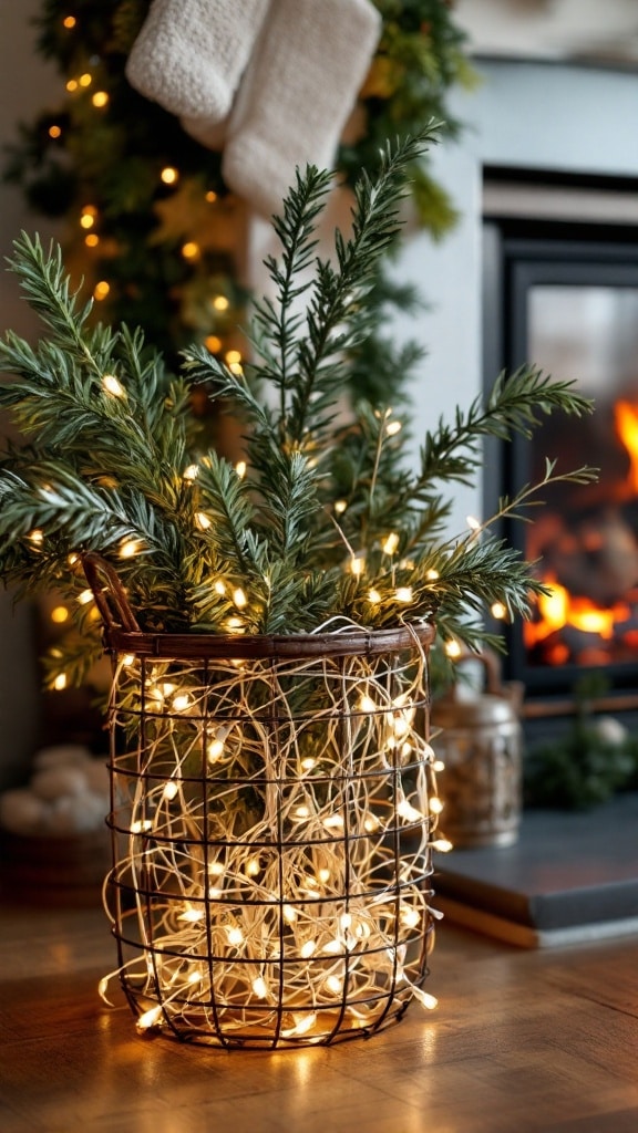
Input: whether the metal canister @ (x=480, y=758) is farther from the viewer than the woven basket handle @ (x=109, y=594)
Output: Yes.
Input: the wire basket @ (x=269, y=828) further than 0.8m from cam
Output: Yes.
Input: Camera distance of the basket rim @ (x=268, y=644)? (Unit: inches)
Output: The depth is 64.8in.
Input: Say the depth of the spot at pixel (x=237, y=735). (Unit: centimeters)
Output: Estimated at 172.7cm.
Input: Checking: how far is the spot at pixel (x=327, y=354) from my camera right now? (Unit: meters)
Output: The spot at pixel (x=327, y=354) sits about 1.828m away.
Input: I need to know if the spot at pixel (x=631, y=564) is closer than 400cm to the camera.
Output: Yes.
